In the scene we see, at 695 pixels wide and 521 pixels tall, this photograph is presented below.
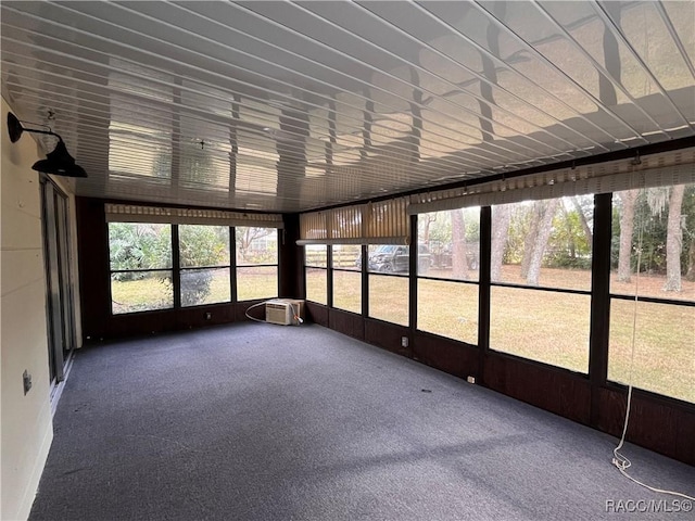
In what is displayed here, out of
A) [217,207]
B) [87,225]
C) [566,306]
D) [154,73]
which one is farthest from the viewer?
[217,207]

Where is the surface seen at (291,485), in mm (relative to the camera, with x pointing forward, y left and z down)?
(2291, 379, 1528)

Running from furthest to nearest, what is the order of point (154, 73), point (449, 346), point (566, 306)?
point (449, 346) → point (566, 306) → point (154, 73)

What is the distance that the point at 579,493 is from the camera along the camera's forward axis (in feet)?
7.32

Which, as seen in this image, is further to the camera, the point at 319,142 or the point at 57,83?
the point at 319,142

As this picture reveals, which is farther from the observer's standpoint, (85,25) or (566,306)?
(566,306)

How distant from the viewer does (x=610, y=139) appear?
2.54 meters

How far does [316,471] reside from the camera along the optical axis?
2434mm

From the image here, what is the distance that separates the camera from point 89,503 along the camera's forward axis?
213 centimetres

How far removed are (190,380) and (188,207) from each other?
3.53 m

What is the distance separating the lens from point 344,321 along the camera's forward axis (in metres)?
6.25

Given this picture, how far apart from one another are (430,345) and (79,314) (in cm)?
547

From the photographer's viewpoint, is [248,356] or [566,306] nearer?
[566,306]

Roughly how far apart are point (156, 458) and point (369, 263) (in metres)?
3.96

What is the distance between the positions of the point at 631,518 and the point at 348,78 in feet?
9.86

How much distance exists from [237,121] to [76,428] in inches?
119

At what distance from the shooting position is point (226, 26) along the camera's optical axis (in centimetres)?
124

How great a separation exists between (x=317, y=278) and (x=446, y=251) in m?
3.31

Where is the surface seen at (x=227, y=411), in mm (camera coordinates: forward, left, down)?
(3314, 1177, 1486)

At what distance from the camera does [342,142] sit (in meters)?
2.63

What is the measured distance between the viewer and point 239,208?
6.89m

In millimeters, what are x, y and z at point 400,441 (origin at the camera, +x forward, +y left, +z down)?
(2824, -440, 1512)

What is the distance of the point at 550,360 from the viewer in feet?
11.2
